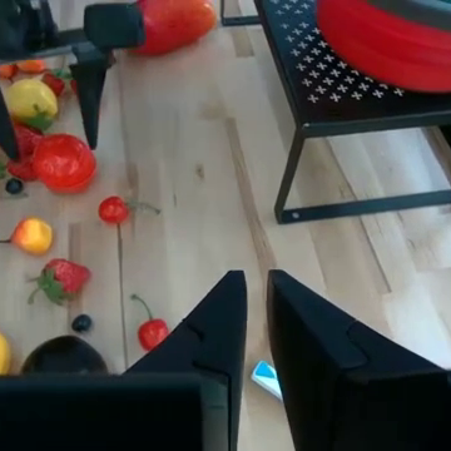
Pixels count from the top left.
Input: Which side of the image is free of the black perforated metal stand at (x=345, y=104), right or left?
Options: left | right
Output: left
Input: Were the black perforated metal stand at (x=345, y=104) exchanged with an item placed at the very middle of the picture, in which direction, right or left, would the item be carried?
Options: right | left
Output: right
